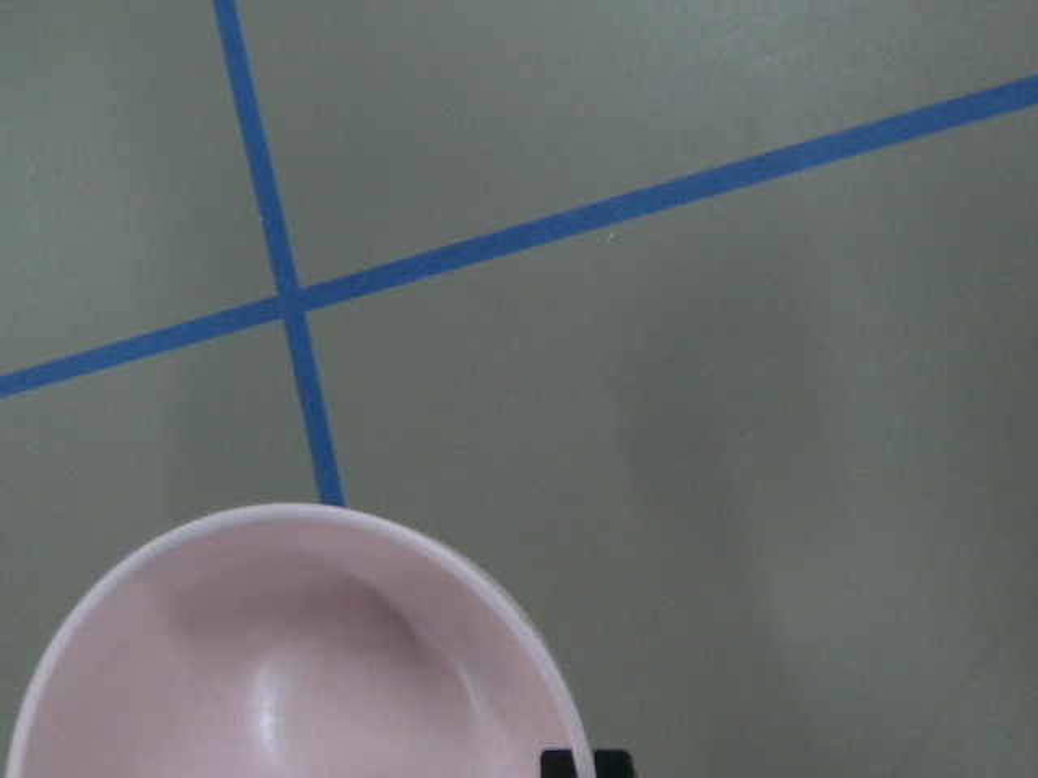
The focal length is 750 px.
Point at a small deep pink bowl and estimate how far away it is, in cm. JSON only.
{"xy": [271, 641], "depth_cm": 20.1}
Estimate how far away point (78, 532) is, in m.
0.31
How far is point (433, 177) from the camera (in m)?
0.29
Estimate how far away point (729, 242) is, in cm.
26.7
